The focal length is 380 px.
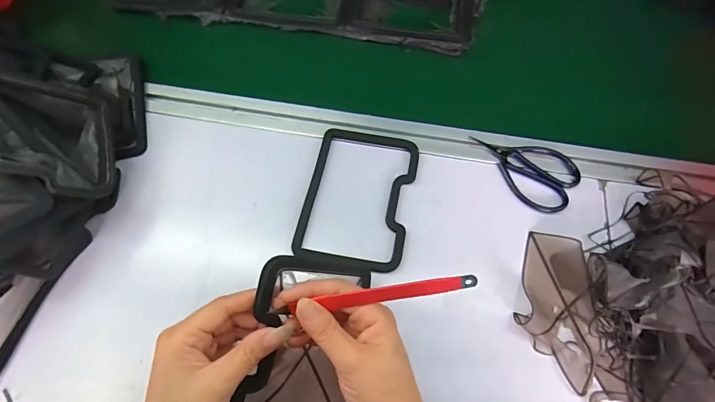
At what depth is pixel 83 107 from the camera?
0.370 meters

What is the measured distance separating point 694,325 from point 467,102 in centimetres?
72.1

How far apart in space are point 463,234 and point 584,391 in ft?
0.535

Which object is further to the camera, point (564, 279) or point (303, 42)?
point (303, 42)

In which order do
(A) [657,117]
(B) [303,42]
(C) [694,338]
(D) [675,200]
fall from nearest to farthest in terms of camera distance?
(C) [694,338] → (D) [675,200] → (B) [303,42] → (A) [657,117]

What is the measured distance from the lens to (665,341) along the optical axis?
31.5cm

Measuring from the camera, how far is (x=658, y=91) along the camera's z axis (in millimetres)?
683

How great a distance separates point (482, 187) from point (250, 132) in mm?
259

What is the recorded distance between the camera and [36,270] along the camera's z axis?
0.328 metres

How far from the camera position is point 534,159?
1.366 ft

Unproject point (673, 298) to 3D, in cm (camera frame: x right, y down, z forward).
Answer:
(26.2, 8.1, 31.8)

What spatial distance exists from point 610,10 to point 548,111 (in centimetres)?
21.1

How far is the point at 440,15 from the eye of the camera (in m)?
0.520

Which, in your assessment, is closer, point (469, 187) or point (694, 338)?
point (694, 338)

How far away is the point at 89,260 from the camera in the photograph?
0.365 m

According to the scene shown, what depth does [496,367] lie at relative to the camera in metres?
0.334

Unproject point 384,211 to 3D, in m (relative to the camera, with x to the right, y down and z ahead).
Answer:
(0.027, 0.011, 0.387)

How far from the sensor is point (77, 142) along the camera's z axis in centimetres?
35.3

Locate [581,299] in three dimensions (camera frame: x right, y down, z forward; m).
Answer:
(0.204, 0.089, 0.350)

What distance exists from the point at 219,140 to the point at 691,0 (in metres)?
0.758

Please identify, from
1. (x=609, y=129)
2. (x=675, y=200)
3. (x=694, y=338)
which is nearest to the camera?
(x=694, y=338)

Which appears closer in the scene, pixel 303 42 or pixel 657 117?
pixel 303 42

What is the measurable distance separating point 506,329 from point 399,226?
0.135m
